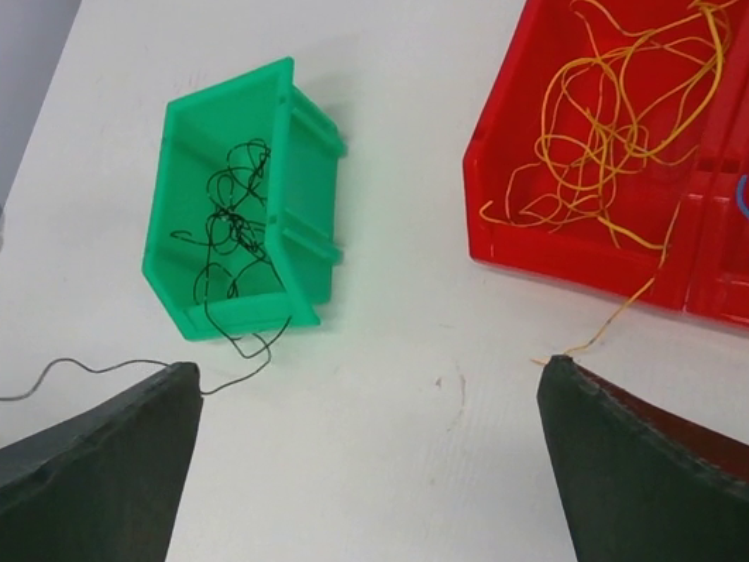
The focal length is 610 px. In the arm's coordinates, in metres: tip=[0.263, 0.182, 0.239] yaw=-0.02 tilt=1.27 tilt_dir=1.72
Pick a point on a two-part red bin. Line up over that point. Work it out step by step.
Two-part red bin: at (708, 285)
Going straight down, the gripper lands at: (574, 453)
Gap right in the image ≈ 0.080 m
Gap up in the image ≈ 0.068 m
Image right, in the arm's axes = (cos(yaw), sin(yaw)) = (cos(-0.02), sin(-0.02)) = (1.000, -0.020)
Image up, in the arm's axes = (-sin(yaw), cos(yaw)) = (0.020, 1.000)
Move = gap right * image right + gap up * image up = 0.080 * (1.000, -0.020) + 0.068 * (0.020, 1.000) = (0.081, 0.066) m
New position = tip + move = (0.263, 0.182) + (0.081, 0.066) = (0.344, 0.248) m
Length of the move = sqrt(0.081^2 + 0.066^2) = 0.104 m
Lined up before the move (within 0.02 m)? 0.104 >= 0.02, so no
